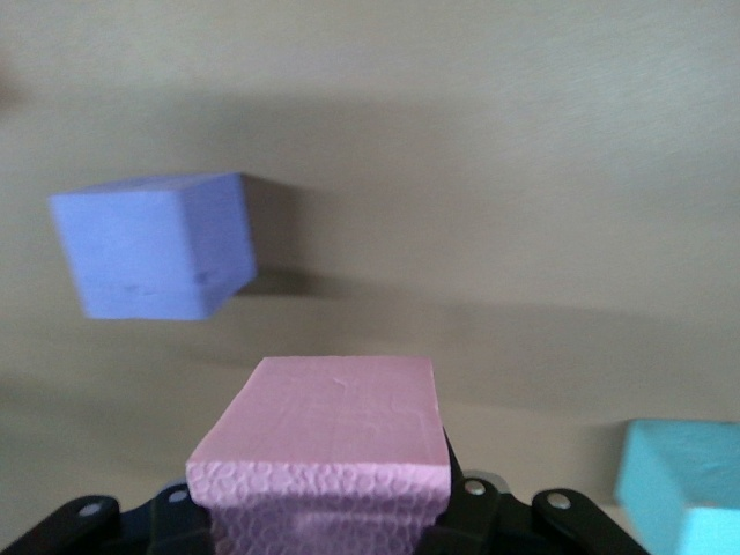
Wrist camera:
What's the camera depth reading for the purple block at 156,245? about 19.4 cm
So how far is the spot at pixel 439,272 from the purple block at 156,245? about 14.0 cm
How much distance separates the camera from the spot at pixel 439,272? about 24.3 cm
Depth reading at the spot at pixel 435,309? about 25.1 cm
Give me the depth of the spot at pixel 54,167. about 25.5 cm
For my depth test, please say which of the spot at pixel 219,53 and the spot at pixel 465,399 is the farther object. the spot at pixel 465,399
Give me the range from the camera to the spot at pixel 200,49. about 22.0 cm
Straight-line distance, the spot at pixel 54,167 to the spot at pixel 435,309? about 23.2 cm
